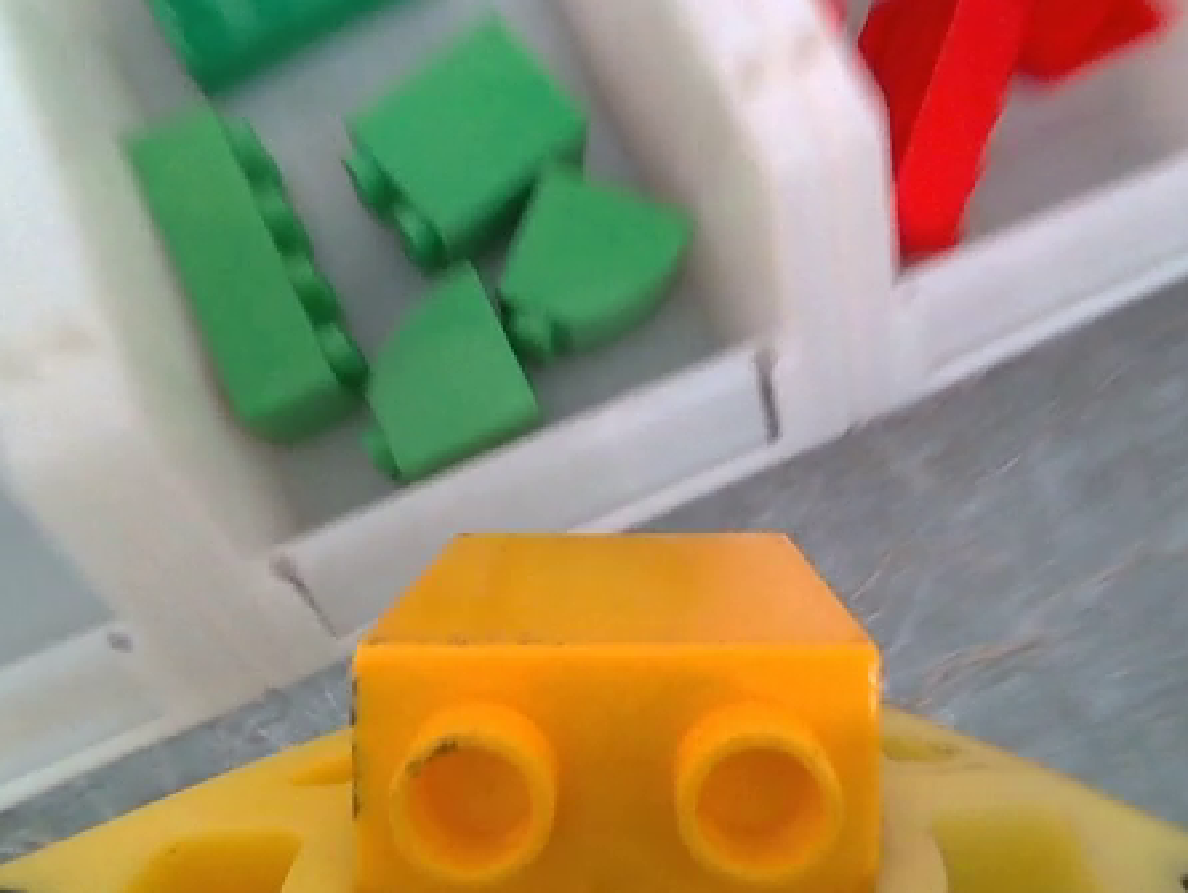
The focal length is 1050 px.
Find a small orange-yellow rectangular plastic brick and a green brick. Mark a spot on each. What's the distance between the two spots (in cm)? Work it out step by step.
Small orange-yellow rectangular plastic brick: pixel (619, 731), depth ~ 6.1 cm
Green brick: pixel (454, 147), depth ~ 20.7 cm
Gap in the image plane ~ 7.3 cm
Depth gap = 20.7 - 6.1 = 14.6 cm
Distance = sqrt(gap in the image plane**2 + depth gap**2) = sqrt(7.3**2 + 14.6**2) = 16.3 cm
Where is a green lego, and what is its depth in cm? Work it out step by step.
Position in the image: (289, 361)
Edges: (180, 114), (317, 430)
Apparent span = sqrt((317 - 180)**2 + (430 - 114)**2) = 344 px
Actual span ~ 6.8 cm
Depth = focal length * actual span / apparent span = 1050 * 6.8 / 344 = 20.8 cm
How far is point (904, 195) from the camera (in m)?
0.206
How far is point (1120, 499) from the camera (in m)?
0.235
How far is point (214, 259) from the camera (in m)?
0.200
